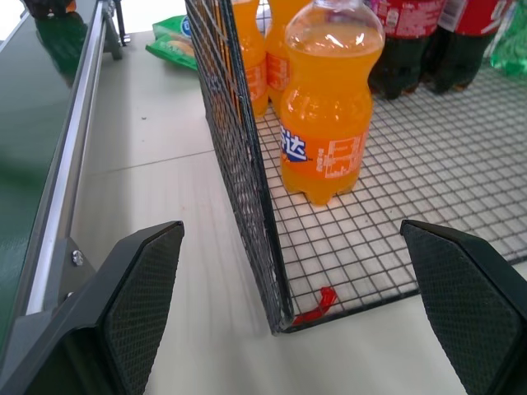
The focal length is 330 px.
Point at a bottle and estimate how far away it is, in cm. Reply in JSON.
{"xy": [335, 36], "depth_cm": 17.5}
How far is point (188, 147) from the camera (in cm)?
31.2
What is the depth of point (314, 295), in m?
0.202
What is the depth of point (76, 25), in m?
0.383
